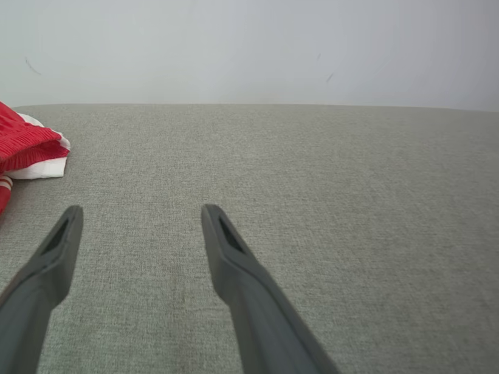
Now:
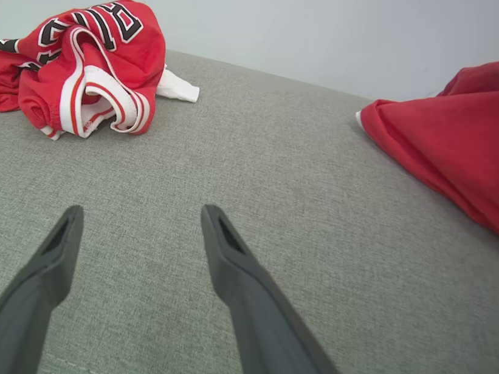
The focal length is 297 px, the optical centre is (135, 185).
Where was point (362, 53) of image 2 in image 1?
[251, 57]
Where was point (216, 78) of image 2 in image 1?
[94, 133]
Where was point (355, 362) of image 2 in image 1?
out of view
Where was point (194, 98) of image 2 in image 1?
[60, 171]
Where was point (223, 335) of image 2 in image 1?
out of view
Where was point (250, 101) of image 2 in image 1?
[127, 155]
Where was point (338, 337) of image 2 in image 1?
out of view
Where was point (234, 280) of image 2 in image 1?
on the gripper
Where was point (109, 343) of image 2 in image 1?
out of view
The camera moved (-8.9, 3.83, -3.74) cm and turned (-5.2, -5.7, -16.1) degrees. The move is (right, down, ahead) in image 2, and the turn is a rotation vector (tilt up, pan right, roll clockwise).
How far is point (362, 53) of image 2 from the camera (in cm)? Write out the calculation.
In image 1: (251, 57)
Lens distortion: too large to triangulate
Depth ≈ 51.1 cm
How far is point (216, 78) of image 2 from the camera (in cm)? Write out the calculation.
In image 1: (94, 133)
Lens distortion: small
With the camera's turn undone = (94, 133) rotated by (5.2, 5.7, 16.1) degrees = (143, 100)
Parallax in x = 143 − 216 = -73 px
Pixels from centre = 143 − 135 = 8 px
Depth = (focal length × move right − pixels from centre × move ahead) / parallax = (297 × (-8.9) − 8 × (-3.74)) / (-73) = (-2643.3 − (-29.92)) / (-73) = -2613.38 / (-73) = 35.8 cm
